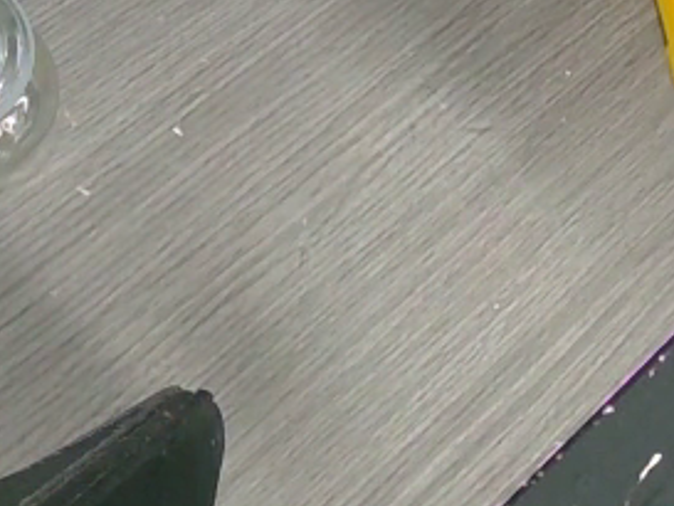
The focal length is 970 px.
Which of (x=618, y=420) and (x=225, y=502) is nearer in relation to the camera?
(x=225, y=502)

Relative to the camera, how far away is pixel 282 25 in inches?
13.25

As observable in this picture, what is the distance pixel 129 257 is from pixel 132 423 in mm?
197

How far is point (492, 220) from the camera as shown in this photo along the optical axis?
35.1 cm

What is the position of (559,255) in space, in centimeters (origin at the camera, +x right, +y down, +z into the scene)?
(8.3, 0.1, 35.7)

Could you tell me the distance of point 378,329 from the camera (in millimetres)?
339

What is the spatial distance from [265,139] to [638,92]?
0.147m

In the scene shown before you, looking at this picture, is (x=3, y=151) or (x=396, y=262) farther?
(x=396, y=262)

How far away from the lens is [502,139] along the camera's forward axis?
1.161 ft

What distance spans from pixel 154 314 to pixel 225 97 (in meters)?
0.074

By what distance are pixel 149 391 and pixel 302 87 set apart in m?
0.112

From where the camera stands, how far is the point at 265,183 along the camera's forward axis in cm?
33.2

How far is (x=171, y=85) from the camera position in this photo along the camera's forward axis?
0.327 meters

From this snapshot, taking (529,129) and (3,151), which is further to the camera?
(529,129)

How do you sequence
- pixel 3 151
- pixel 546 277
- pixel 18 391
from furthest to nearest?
1. pixel 546 277
2. pixel 18 391
3. pixel 3 151

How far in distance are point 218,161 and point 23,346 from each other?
0.271ft

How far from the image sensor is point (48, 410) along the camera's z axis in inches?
12.33

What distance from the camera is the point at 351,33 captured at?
1.123 feet

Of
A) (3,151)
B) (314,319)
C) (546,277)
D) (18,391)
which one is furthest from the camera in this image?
(546,277)

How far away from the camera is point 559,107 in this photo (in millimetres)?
360

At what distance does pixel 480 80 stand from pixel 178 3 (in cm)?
10.6

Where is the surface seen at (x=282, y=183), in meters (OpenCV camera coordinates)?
(-0.017, -0.023, 0.334)

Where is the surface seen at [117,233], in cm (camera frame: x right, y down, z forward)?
(-6.7, -0.6, 32.1)
